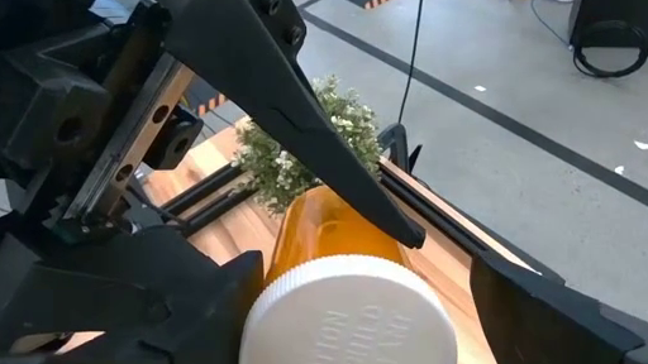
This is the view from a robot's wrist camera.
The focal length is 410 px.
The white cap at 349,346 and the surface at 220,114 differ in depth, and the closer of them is the white cap at 349,346.
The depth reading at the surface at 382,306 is 8cm.
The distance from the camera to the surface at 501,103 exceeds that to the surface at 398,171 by 128cm.
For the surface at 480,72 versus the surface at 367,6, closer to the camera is the surface at 480,72.
